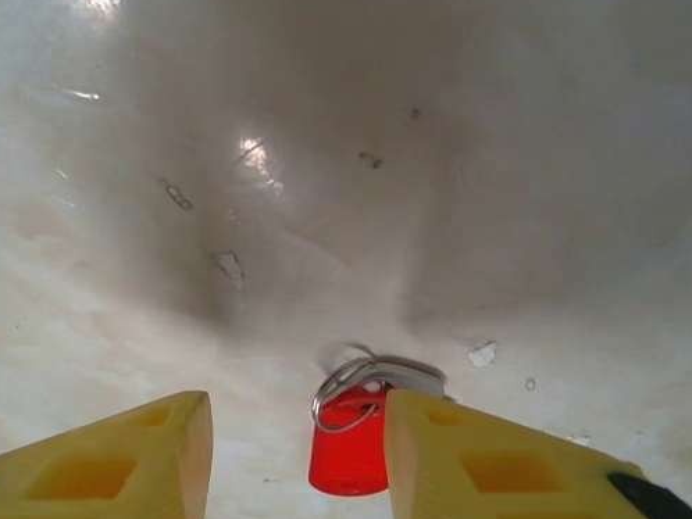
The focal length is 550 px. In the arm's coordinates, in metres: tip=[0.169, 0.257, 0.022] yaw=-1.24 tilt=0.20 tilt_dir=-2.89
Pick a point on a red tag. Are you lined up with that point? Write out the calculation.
Red tag: at (346, 466)
Where the gripper would land: (300, 343)
Offset right in the picture ≈ 0.011 m
Offset up in the picture ≈ -0.040 m
Picture right, in the arm's axes = (cos(yaw), sin(yaw)) = (cos(-1.24), sin(-1.24)) = (0.325, -0.946)
Picture up, in the arm's axes = (-sin(yaw), cos(yaw)) = (0.946, 0.325)
Move = offset right × picture right + offset up × picture up = 0.011 × (0.325, -0.946) + (-0.040) × (0.946, 0.325) = (-0.034, -0.023) m
Target = tip + move = (0.169, 0.257) + (-0.034, -0.023) = (0.135, 0.234) m
Distance to move = √((-0.034)² + (-0.023)²) = 0.041 m
Lined up (within 0.02 m)? 0.041 ≥ 0.02, so no
